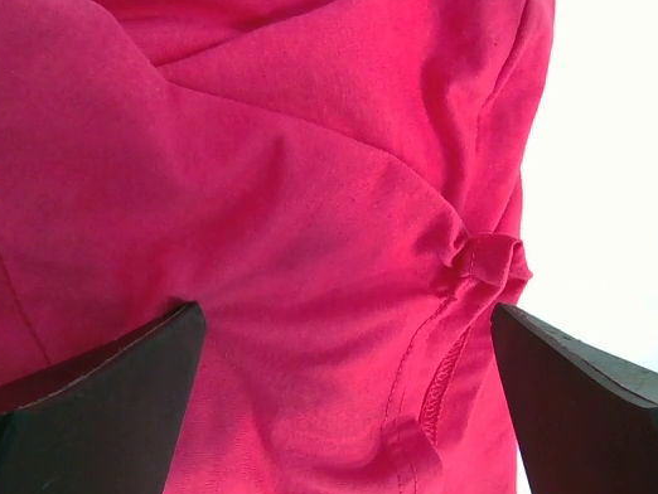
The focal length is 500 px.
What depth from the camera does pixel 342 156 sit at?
0.150m

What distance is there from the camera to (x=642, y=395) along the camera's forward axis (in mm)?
77

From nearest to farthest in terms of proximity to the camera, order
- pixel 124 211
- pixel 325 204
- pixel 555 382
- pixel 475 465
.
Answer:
pixel 555 382
pixel 124 211
pixel 325 204
pixel 475 465

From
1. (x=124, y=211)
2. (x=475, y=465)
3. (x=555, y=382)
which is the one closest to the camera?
(x=555, y=382)

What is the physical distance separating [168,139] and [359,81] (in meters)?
0.059

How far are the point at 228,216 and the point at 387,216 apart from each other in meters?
0.053

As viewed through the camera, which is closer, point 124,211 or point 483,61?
point 124,211

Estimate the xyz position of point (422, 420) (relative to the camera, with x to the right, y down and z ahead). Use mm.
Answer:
(39, 72, 202)

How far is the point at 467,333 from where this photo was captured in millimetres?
198

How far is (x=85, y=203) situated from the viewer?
12.3cm

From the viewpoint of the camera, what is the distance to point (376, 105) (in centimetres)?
15.4

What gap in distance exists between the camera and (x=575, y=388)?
92 millimetres

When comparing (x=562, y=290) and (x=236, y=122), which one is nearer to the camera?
(x=236, y=122)

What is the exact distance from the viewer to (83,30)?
112 millimetres

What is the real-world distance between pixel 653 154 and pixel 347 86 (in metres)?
0.242

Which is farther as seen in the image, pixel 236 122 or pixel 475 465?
pixel 475 465

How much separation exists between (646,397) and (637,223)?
0.266m

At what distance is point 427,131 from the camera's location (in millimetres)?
168

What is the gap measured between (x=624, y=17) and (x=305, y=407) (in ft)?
0.825

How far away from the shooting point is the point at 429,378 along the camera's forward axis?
197 millimetres

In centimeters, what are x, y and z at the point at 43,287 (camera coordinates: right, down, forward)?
(-7.2, 1.0, 12.6)

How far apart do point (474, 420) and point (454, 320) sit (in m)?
0.065

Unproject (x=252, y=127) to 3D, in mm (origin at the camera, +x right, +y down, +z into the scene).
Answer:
(-21, -32, 136)
